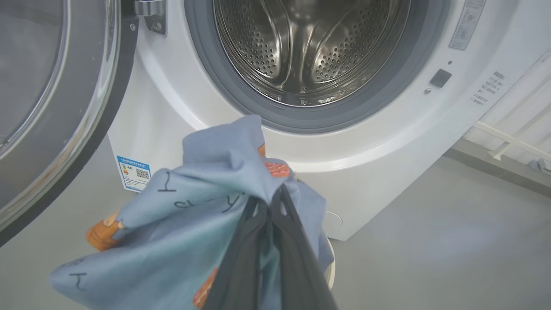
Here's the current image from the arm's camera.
[INFO] farther one between the washing machine door at (64, 107) and the spot at (132, 151): the spot at (132, 151)
[INFO] dist the spot at (452, 166) to the washing machine door at (64, 107): 56.8 in
[INFO] the spot at (483, 228) z-depth: 30.7 in
